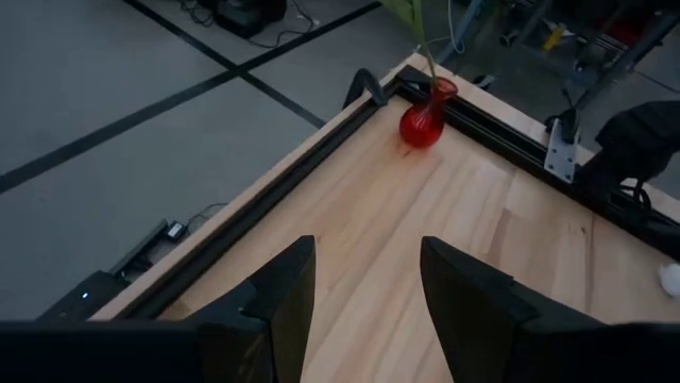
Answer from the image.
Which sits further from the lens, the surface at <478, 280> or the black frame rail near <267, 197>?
I think the black frame rail near <267, 197>.
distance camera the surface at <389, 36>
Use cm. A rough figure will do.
281 cm from the camera.
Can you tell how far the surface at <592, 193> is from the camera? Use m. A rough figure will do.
Depth: 0.56 m.
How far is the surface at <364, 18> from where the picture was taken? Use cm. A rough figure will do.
Approximately 291 cm.
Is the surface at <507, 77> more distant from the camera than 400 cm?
no
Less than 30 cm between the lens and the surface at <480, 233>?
no
